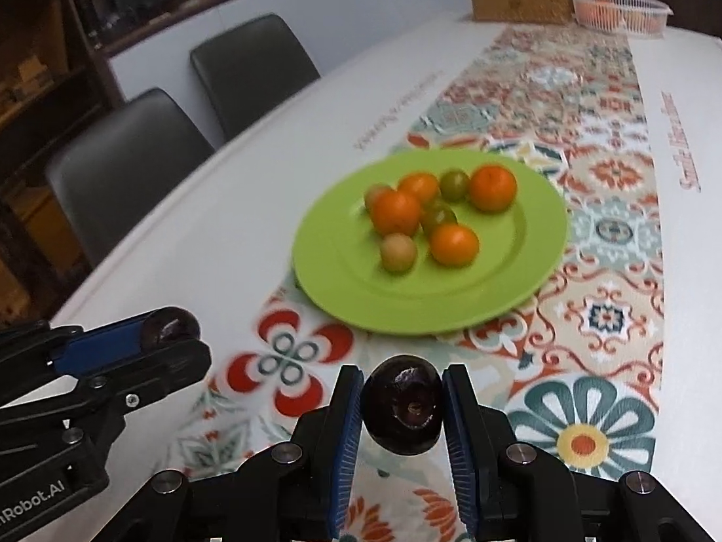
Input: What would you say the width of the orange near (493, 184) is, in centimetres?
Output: The orange near (493, 184): about 4 centimetres.
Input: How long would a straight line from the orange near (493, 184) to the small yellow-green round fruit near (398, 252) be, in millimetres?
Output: Looks like 96 millimetres.
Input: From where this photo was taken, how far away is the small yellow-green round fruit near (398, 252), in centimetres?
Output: Roughly 29 centimetres from the viewpoint.
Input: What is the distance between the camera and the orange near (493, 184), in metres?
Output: The orange near (493, 184) sits about 0.31 metres away.
